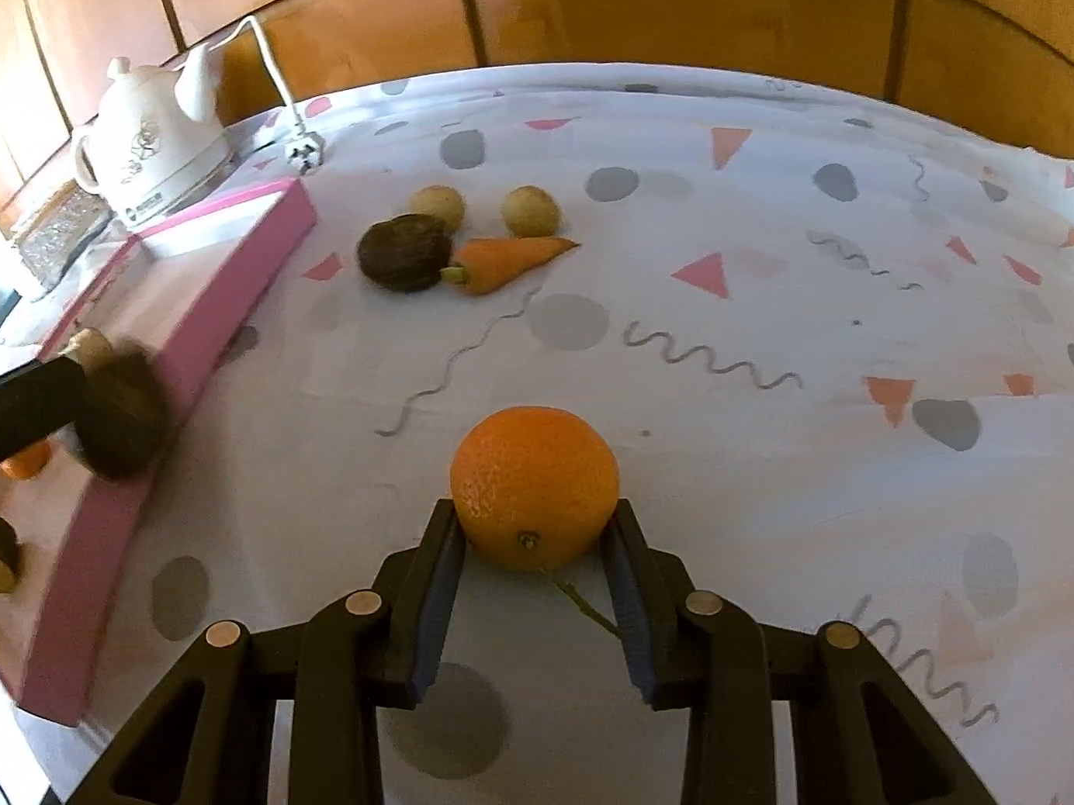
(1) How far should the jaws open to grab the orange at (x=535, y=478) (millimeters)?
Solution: 39
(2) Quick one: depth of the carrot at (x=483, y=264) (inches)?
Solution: 7.6
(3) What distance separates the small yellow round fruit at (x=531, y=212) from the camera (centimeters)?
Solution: 21.4
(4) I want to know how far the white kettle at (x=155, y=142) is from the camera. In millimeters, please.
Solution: 301
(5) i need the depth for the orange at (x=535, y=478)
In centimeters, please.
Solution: 10.2
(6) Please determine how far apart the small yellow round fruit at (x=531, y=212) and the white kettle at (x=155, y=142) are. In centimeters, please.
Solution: 39.3
